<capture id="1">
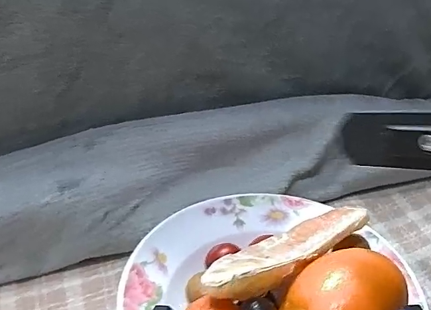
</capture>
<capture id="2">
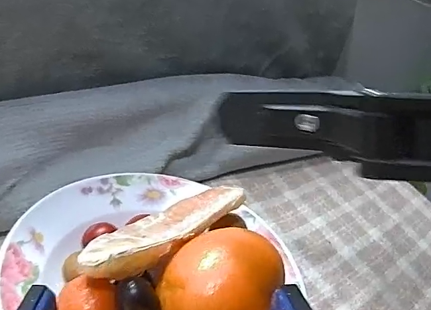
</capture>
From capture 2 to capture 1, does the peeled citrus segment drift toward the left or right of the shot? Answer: Right
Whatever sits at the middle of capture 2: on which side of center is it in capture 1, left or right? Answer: Right
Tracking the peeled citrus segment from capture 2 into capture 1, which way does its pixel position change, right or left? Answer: Right
